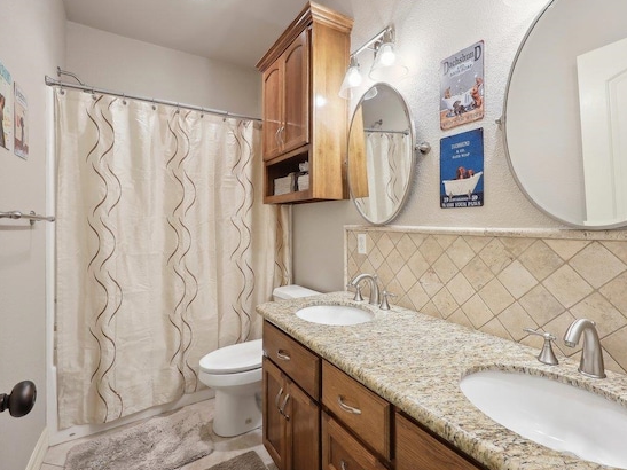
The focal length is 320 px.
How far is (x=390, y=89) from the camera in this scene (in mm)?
1494

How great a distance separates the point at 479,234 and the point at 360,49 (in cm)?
116

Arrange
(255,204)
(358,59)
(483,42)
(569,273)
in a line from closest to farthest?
(569,273)
(483,42)
(358,59)
(255,204)

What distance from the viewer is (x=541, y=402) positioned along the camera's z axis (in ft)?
2.56

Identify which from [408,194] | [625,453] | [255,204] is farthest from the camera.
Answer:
[255,204]

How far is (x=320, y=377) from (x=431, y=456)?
451 mm

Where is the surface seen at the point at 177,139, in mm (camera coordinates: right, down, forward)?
(-896, -632, 2142)

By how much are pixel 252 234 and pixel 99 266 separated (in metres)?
0.95

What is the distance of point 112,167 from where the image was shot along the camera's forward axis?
195 cm

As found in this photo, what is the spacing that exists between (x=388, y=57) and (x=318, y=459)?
1611 millimetres

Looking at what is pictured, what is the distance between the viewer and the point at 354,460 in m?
0.88

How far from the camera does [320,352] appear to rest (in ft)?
3.30

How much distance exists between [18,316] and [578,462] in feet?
6.02

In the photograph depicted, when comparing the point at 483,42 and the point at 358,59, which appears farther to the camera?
the point at 358,59

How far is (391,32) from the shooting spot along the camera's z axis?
4.93 feet

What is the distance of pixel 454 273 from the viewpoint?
1207mm

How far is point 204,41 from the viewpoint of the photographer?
8.06 feet

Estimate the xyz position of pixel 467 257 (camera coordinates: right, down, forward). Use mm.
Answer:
(577, 84, 1161)

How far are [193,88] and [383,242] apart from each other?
210 centimetres

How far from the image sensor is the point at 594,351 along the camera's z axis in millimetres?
742

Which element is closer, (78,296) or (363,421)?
(363,421)

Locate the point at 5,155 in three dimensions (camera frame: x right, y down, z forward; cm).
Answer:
(-111, -29, 120)
